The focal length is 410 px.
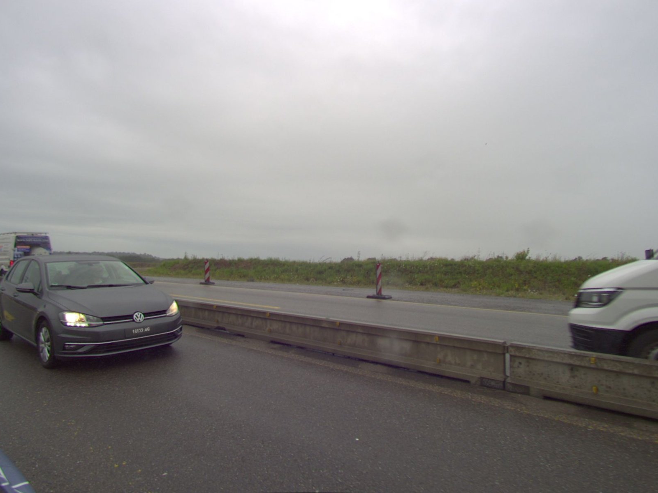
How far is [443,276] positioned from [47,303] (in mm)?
18341

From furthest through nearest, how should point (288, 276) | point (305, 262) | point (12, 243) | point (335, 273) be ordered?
1. point (305, 262)
2. point (288, 276)
3. point (335, 273)
4. point (12, 243)

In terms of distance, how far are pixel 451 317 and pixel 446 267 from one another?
1267 cm

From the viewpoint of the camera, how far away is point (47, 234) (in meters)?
20.3

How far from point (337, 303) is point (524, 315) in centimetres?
511

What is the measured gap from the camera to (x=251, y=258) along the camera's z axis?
33.6 m

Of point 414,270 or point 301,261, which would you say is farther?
point 301,261

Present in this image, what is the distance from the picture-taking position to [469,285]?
64.0ft

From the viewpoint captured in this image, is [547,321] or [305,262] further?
[305,262]

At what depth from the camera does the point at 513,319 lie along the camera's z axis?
9.51 metres

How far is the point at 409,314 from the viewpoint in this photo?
10369 millimetres

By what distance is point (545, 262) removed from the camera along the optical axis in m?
19.5

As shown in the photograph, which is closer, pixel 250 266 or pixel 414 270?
pixel 414 270

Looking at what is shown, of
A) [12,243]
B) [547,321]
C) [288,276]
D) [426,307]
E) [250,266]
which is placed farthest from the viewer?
[250,266]

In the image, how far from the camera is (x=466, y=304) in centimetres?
1259

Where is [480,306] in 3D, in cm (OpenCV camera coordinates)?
(437, 168, 1206)

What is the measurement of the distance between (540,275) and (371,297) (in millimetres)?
9218

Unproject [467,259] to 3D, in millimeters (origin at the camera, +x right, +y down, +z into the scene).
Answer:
(8324, 742, 25124)

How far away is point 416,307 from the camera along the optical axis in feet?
38.8

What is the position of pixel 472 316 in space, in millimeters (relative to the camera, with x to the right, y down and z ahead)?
(3419, 1642, 9979)

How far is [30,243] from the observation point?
18.7m

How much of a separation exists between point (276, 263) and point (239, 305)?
60.6ft

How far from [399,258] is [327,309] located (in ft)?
43.5
